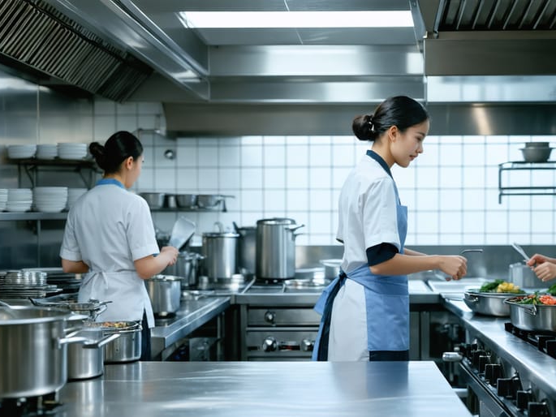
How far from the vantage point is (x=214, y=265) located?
4484 mm

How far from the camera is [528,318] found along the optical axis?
8.21ft

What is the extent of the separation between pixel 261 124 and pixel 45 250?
1.49 metres

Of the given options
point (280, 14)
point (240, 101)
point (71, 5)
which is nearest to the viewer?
point (71, 5)

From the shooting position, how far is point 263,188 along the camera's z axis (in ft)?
15.8

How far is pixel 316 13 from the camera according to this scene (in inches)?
139

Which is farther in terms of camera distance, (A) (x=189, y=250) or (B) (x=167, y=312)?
(A) (x=189, y=250)

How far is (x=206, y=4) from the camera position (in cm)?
289

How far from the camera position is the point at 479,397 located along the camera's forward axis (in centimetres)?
270

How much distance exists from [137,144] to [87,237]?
16.5 inches

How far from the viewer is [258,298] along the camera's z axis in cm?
398

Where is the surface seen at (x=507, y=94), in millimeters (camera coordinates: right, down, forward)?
(1186, -589, 3862)

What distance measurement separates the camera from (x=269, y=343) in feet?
12.8

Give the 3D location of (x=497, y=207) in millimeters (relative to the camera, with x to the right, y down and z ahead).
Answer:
(1383, -8, 4703)

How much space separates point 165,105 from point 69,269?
1855 millimetres

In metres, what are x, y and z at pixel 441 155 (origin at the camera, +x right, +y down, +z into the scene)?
(1.04, -0.34, 4.75)

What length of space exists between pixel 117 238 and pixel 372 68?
201cm

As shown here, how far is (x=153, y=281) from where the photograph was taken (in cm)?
336

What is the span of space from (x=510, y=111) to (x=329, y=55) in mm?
1206

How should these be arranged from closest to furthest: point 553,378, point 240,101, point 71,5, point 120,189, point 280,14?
point 553,378 → point 71,5 → point 120,189 → point 280,14 → point 240,101

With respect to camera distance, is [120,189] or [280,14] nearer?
[120,189]

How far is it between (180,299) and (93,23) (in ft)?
5.43
